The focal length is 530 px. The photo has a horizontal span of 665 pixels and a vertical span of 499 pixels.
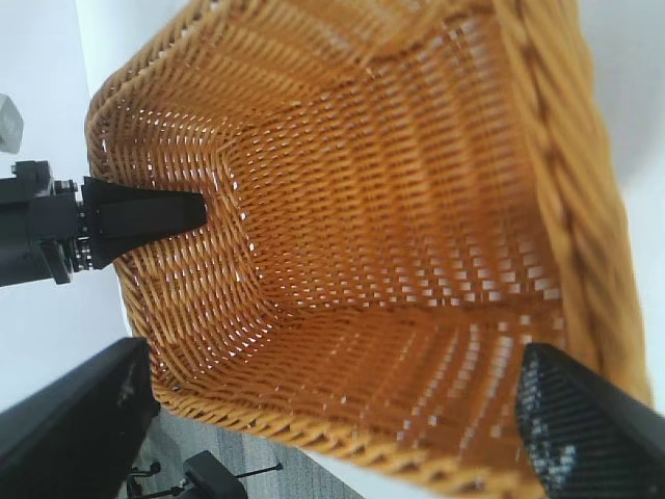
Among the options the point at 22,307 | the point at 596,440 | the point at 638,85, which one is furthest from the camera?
the point at 22,307

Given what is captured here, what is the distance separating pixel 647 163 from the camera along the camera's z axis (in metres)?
0.221

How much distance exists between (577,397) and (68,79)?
0.778 m

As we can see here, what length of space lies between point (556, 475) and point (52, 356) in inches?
32.15

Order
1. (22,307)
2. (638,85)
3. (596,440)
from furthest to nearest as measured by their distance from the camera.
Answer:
(22,307), (638,85), (596,440)

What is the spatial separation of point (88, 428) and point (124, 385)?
13 millimetres

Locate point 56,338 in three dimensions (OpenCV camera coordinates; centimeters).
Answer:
(-42.3, 13.9, 76.2)

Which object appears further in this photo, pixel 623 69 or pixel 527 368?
pixel 623 69

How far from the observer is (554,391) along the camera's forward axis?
104mm

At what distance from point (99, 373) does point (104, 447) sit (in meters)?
0.014

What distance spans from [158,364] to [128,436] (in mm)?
232

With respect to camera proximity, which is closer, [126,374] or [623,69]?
[126,374]

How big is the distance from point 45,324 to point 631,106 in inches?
30.76

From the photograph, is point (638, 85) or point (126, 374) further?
point (638, 85)

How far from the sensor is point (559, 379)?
10.2 cm

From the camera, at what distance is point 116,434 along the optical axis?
101 mm

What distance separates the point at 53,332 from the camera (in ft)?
2.484

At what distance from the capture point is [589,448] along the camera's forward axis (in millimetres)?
92

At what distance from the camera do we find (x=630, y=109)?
8.72 inches

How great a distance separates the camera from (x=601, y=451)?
8.9 centimetres

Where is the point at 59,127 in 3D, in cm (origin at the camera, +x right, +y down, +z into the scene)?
(-39.4, -15.8, 71.5)

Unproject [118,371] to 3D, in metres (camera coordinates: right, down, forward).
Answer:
(-0.044, 0.025, 0.101)

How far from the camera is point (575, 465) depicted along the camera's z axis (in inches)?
3.83
